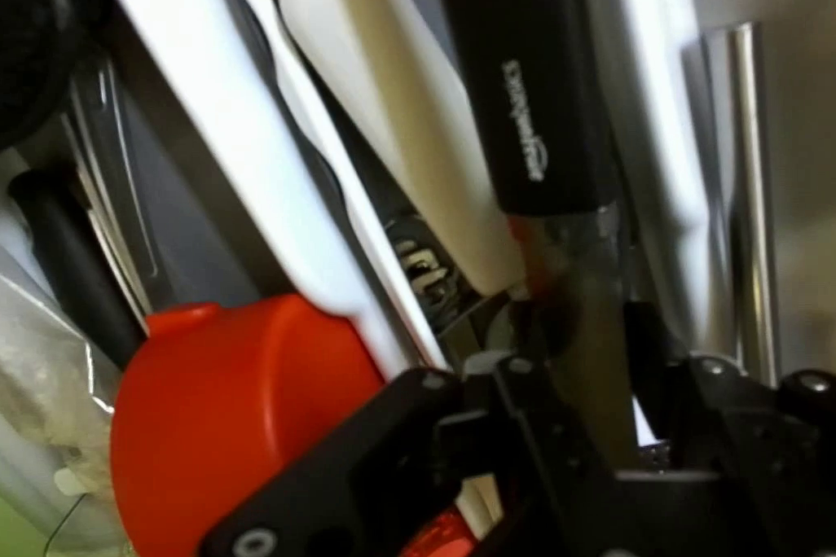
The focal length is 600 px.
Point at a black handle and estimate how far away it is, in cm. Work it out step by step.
Location: (518, 28)
Edges: (471, 105), (596, 81)
Size in the image = √((596 − 471)² + (105 − 81)²) = 127 px
Real size ≈ 2.6 cm
Distance from the camera = focal length × real size / size in the image = 600 × 2.6 / 127 = 12.3 cm
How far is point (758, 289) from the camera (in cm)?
18.2
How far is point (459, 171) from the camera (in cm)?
16.1
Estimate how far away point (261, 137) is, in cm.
16.5
